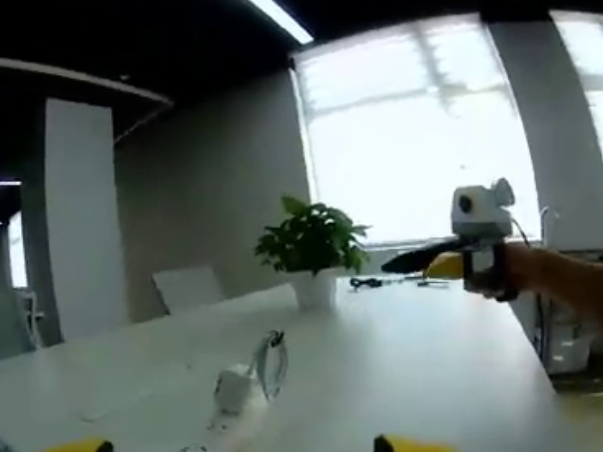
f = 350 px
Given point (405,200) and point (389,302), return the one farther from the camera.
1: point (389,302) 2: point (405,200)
2
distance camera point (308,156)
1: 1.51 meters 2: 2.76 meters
2
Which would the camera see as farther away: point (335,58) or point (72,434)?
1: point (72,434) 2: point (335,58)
2
